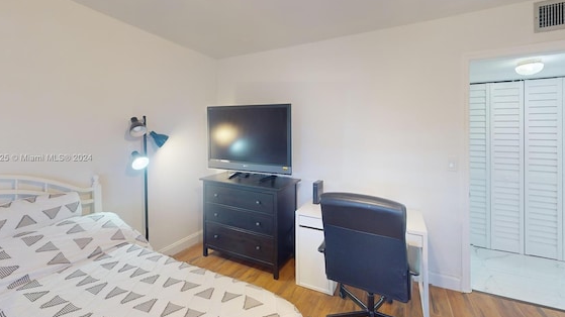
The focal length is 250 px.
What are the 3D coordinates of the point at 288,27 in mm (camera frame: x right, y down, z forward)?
(59, -1261, 2411)

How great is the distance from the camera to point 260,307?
44.9 inches

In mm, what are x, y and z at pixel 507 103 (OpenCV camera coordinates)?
(2699, -660, 2959)

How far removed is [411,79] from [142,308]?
262 cm

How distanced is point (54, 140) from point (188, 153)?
1.33m

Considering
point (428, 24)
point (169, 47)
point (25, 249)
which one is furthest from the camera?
point (169, 47)

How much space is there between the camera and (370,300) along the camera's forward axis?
174 centimetres

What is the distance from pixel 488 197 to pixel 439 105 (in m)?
1.73

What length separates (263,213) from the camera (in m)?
2.51

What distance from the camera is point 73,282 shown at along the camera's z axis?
1.33m

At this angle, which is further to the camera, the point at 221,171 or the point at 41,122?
the point at 221,171

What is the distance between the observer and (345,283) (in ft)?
5.51

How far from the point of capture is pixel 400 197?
2433 mm

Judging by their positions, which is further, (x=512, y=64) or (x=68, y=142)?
(x=512, y=64)

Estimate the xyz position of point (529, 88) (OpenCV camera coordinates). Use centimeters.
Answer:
(285, -81, 286)

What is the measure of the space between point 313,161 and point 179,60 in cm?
195

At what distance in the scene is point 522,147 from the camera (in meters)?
2.91

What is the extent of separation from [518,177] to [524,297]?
1.47 meters

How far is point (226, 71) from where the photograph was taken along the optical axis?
11.1 feet

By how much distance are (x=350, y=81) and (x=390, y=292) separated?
1.95m

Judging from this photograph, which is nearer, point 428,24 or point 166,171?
point 428,24

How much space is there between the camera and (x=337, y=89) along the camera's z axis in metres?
2.67

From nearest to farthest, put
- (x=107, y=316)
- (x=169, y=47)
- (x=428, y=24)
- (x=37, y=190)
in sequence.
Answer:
(x=107, y=316), (x=37, y=190), (x=428, y=24), (x=169, y=47)
